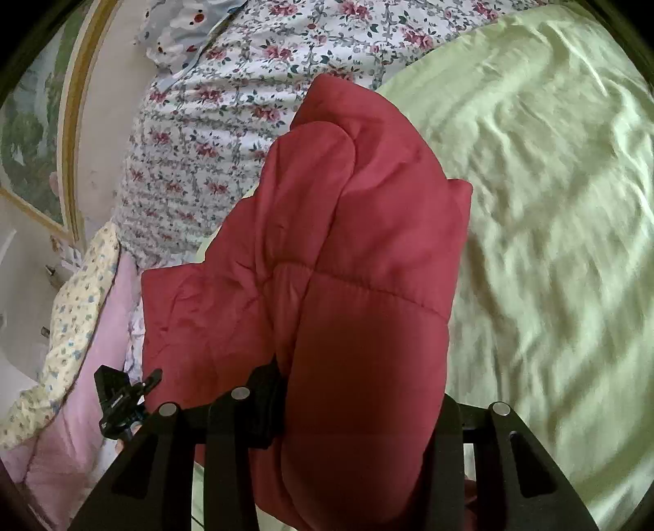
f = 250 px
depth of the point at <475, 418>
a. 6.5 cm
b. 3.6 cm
a
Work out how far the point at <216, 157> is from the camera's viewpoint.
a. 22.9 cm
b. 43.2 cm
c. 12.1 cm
b
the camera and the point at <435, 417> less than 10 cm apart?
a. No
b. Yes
b
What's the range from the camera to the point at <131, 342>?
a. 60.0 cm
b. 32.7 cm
a
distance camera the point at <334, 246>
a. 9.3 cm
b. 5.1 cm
a
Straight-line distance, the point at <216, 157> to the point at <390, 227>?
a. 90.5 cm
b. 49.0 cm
b
